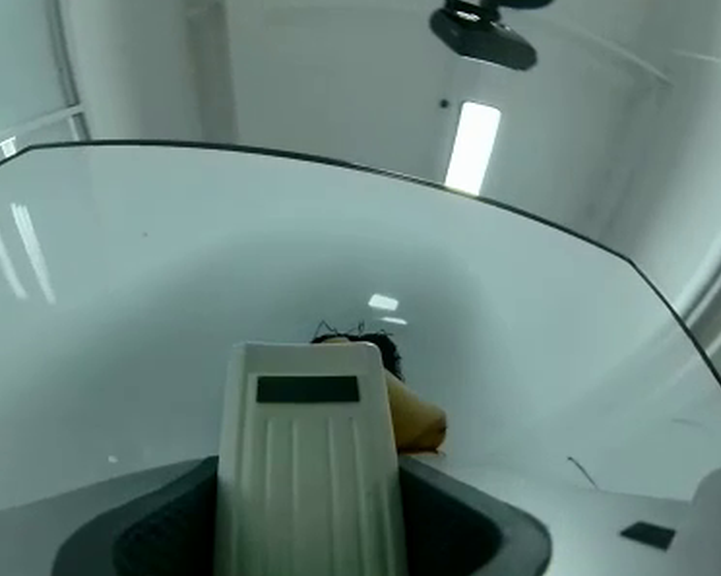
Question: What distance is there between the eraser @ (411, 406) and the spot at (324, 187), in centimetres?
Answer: 26.9 centimetres

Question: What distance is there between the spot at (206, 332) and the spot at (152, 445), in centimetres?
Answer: 6.3 centimetres

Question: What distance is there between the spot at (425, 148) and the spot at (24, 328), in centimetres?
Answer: 202.4 centimetres

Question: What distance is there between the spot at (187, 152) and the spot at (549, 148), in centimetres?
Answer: 227.2 centimetres

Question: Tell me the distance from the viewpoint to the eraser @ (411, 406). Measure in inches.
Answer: 3.4 inches

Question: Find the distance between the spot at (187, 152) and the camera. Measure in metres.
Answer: 0.315 metres

